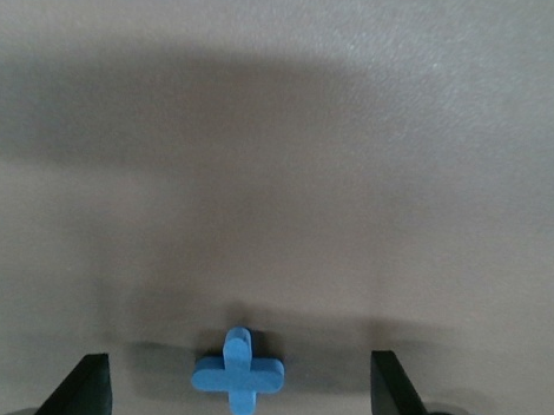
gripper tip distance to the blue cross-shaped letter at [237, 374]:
1.8 centimeters
